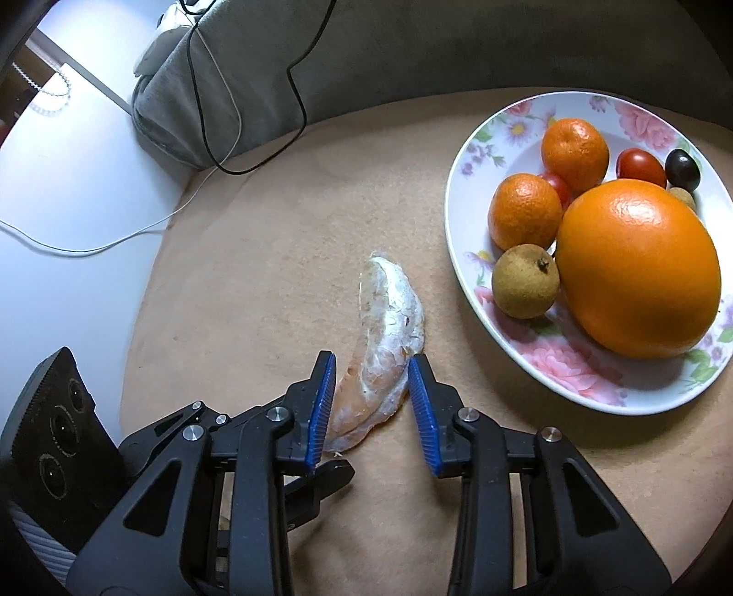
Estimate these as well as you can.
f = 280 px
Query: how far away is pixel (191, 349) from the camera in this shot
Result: 22.8 cm
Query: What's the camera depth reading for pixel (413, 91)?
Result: 21.1 cm
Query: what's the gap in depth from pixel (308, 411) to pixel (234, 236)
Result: 17.6 cm
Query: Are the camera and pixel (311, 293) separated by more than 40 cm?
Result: nope
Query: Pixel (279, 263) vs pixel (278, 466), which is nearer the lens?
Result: pixel (278, 466)
